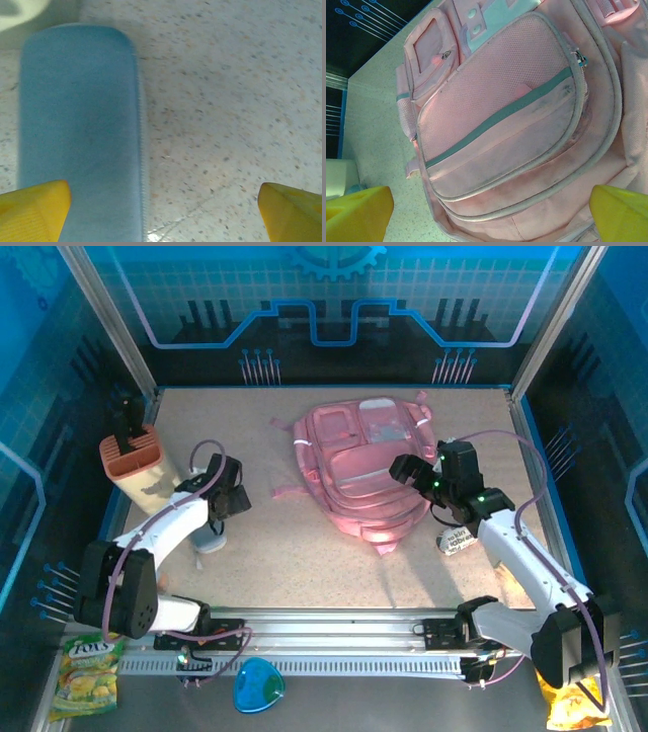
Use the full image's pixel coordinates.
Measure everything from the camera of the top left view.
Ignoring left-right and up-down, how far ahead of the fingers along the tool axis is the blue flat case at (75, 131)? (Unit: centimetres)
Roughly 3.1 centimetres ahead of the tips.
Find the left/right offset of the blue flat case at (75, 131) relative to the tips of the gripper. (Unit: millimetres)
I'd say 52 millimetres to the left.
